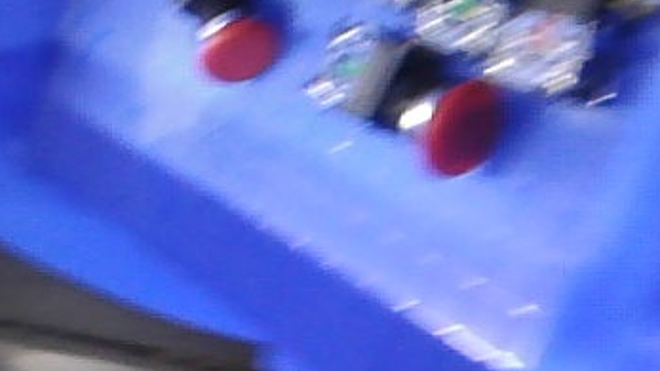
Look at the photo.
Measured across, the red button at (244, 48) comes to 4 centimeters.
